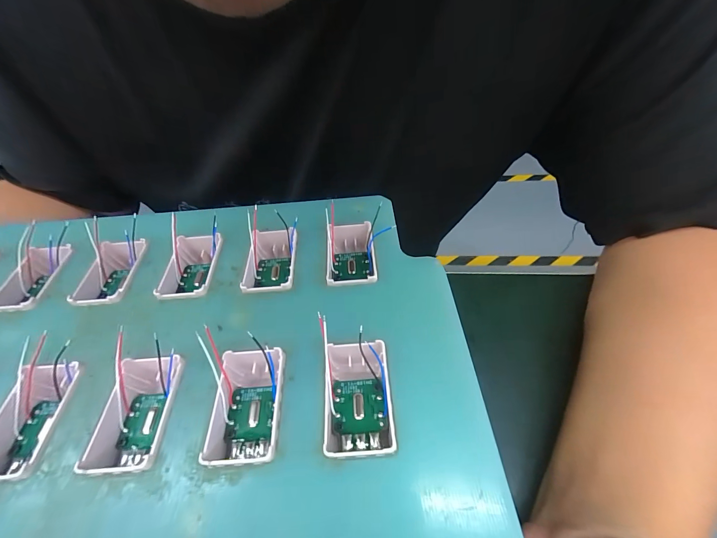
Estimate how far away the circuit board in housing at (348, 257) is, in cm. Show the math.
Edges: (351, 224), (351, 284)
Real size ~ 2.5 cm
Size in pixels = 284 - 224 = 60 px
Focal length ~ 310 px
Distance from the camera = focal length * real size / size in pixels = 310 * 2.5 / 60 = 12.9 cm
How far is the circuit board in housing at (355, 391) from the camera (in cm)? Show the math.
Edges: (353, 342), (360, 457)
Real size ~ 3.4 cm
Size in pixels = sqrt((360 - 353)**2 + (457 - 342)**2) = 115 px
Distance from the camera = focal length * real size / size in pixels = 310 * 3.4 / 115 = 9.2 cm
